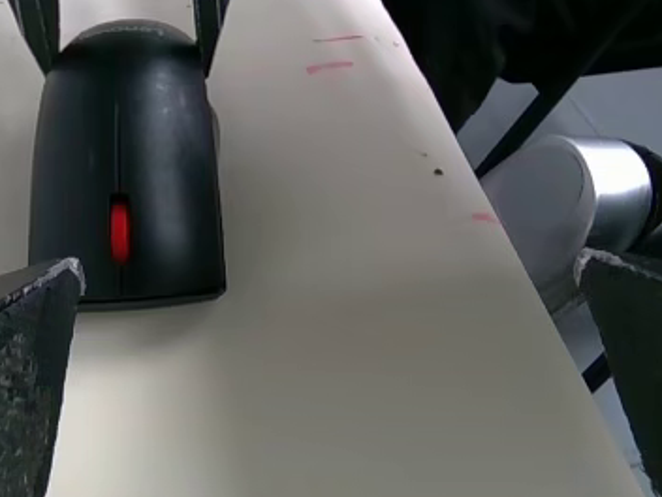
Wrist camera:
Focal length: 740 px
1. How far does the camera sit from pixel [580, 194]?
roughly 442 mm
2. how far pixel [207, 136] from pixel [580, 194]
roughly 273 mm
3. Is the gap between the camera and pixel [207, 136] smaller than 500 mm?
yes
4. What depth would a depth sensor at the camera report for pixel [134, 400]?
roughly 201 mm
5. Tell me how far into the scene pixel [44, 36] sits, measured from the camera.
roughly 234 mm
6. What is the depth value of pixel [271, 330]?
roughly 219 mm
7. I want to know how far pixel [474, 381] is from the camera.
roughly 211 mm
8. camera to pixel [126, 351] distance pls
roughly 211 mm
